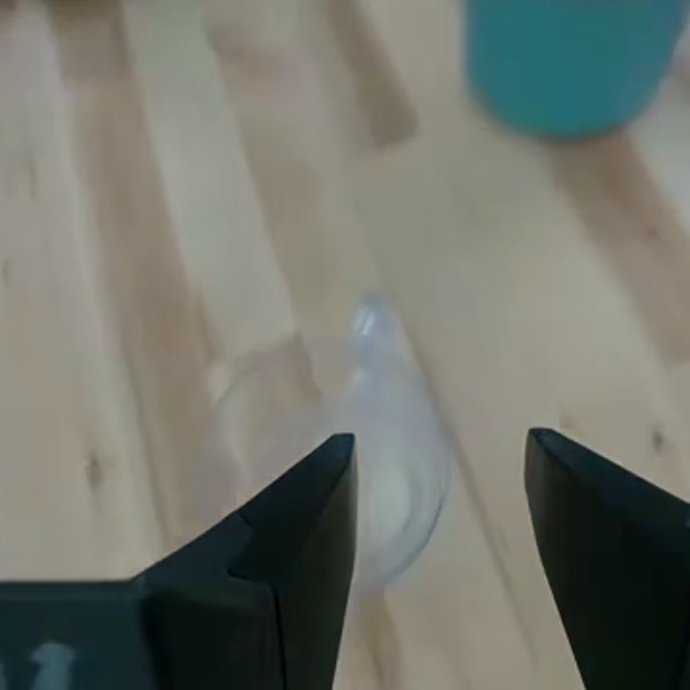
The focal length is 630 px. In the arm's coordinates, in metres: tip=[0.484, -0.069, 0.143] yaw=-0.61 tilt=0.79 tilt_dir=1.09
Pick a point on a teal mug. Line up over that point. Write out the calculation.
Teal mug: at (569, 56)
Where the gripper would land: (456, 555)
Error right in the image ≈ 0.056 m
Error up in the image ≈ 0.185 m
Image right, in the arm's axes = (cos(yaw), sin(yaw)) = (cos(-0.61), sin(-0.61)) = (0.820, -0.573)
Image up, in the arm's axes = (-sin(yaw), cos(yaw)) = (0.573, 0.820)
Move = error right × image right + error up × image up = 0.056 × (0.820, -0.573) + 0.185 × (0.573, 0.820) = (0.152, 0.120) m
New position = tip + move = (0.484, -0.069) + (0.152, 0.120) = (0.636, 0.051) m
Distance to move = √(0.152² + 0.120²) = 0.194 m
Lined up to begin with (within 0.02 m)? 0.194 ≥ 0.02, so no
